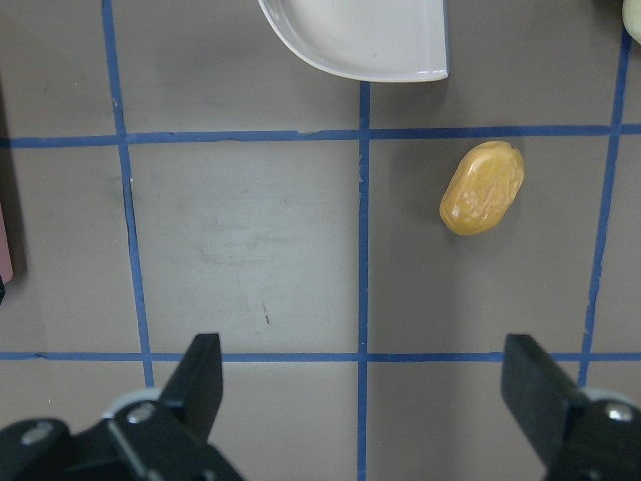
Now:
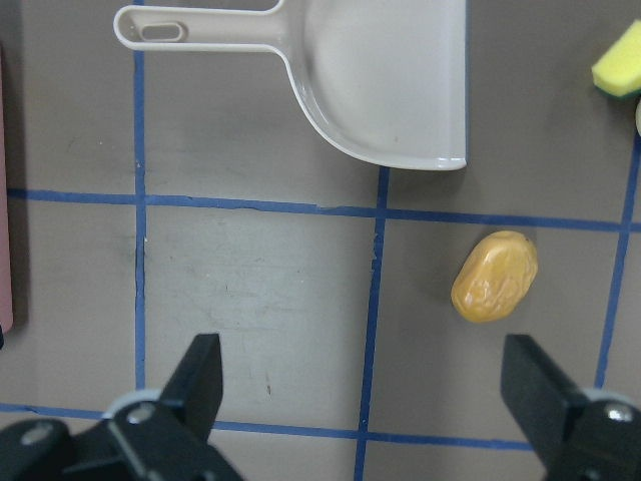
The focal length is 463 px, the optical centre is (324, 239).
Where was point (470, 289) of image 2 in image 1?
[456, 201]
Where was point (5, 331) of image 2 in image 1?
[5, 283]
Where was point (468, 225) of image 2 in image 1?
[453, 140]
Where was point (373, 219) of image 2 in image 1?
[356, 142]
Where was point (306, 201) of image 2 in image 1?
[288, 128]
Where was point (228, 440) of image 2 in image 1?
[233, 371]
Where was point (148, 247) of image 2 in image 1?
[135, 187]
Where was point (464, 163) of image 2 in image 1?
[445, 75]
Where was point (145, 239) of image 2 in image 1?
[131, 180]
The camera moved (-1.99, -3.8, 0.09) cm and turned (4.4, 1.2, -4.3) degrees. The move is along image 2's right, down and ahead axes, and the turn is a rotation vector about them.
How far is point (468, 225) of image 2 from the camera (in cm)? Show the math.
Match in image 1: (453, 140)
Lens distortion: small
With the camera's turn undone = (453, 140) rotated by (-4.4, -1.2, 4.3) degrees = (447, 186)
Parallax in y = 186 − 225 = -39 px
Pixels from centre = 186 − 239 = -53 px
Depth = (focal length × move down − pixels from centre × move ahead) ÷ parallax = (463 × (-3.8) − (-53) × 0.09) ÷ (-39) = (-1759.4 − (-4.77)) ÷ (-39) = -1754.63 ÷ (-39) = 45.0 cm
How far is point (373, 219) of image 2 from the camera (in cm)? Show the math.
Match in image 1: (356, 142)
Lens distortion: small
With the camera's turn undone = (356, 142) rotated by (-4.4, -1.2, 4.3) degrees = (352, 181)
Parallax in y = 181 − 219 = -38 px
Pixels from centre = 181 − 239 = -58 px
Depth = (focal length × move down − pixels from centre × move ahead) ÷ parallax = (463 × (-3.8) − (-58) × 0.09) ÷ (-38) = (-1759.4 − (-5.22)) ÷ (-38) = -1754.18 ÷ (-38) = 46.2 cm
